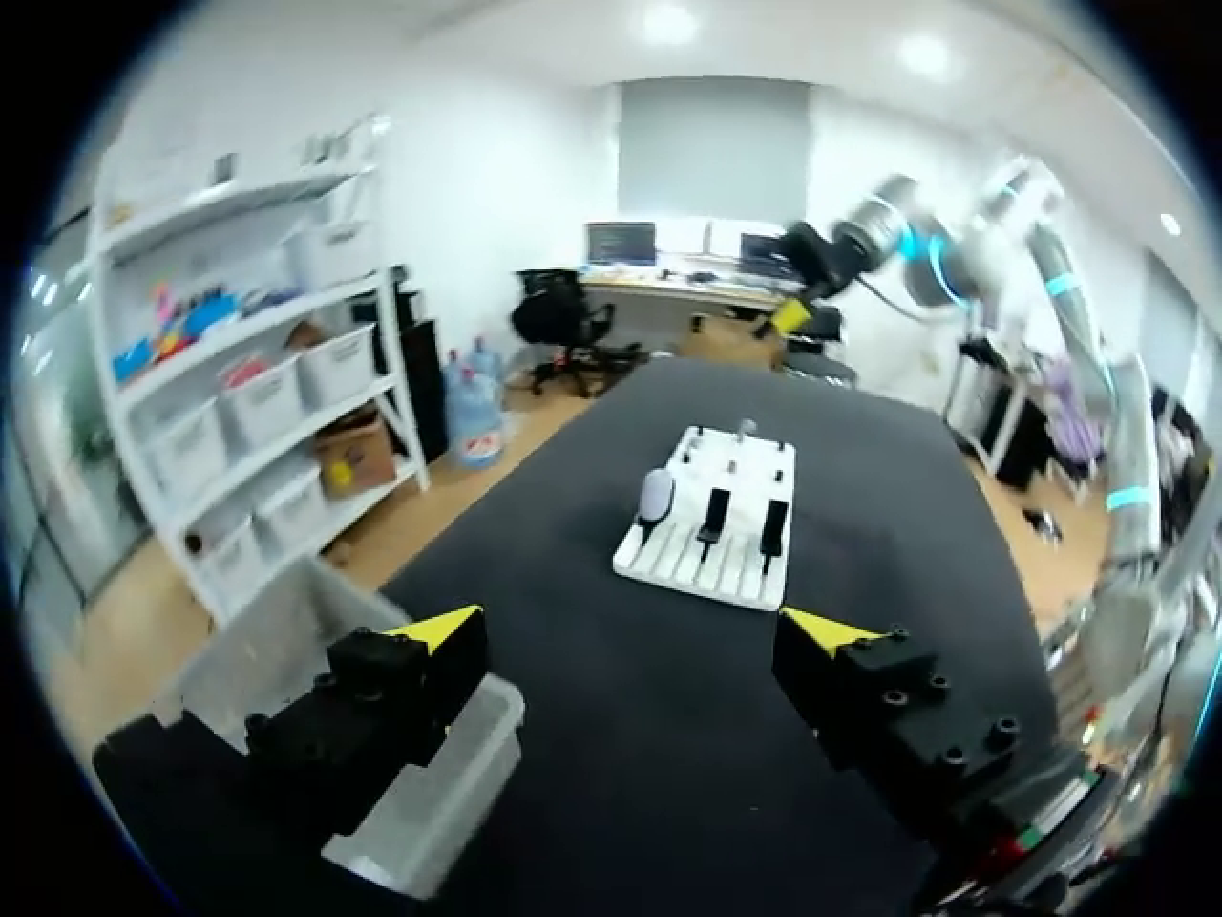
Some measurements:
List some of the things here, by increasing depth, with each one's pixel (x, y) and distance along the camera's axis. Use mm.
- white plastic tray: [757, 470], 494 mm
- white storage basket: [298, 509], 1096 mm
- white storage basket: [340, 367], 1142 mm
- cardboard box: [354, 453], 1332 mm
- cardboard box: [709, 337], 1679 mm
- blue water bottle: [474, 417], 1724 mm
- black office chair: [814, 348], 1771 mm
- blue water bottle: [487, 363], 2075 mm
- black office chair: [554, 310], 2166 mm
- wooden desk: [674, 289], 2383 mm
- computer monitor: [758, 255], 2442 mm
- computer monitor: [634, 243], 2690 mm

